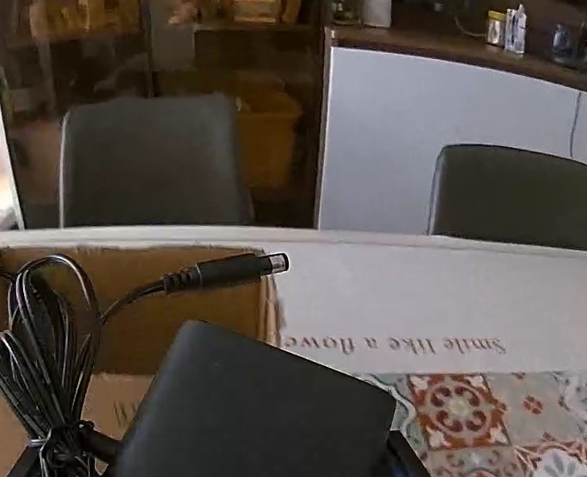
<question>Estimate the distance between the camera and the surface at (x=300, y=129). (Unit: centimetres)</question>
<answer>Somewhere near 131.8 cm.</answer>
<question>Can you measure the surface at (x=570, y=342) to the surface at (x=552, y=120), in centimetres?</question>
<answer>Around 76.2 cm.</answer>
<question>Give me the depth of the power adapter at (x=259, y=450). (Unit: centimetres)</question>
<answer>The depth is 9.1 cm.</answer>
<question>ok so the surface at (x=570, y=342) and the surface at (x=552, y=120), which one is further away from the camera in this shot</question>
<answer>That would be the surface at (x=552, y=120).</answer>
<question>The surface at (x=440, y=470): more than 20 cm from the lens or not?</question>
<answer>Yes</answer>
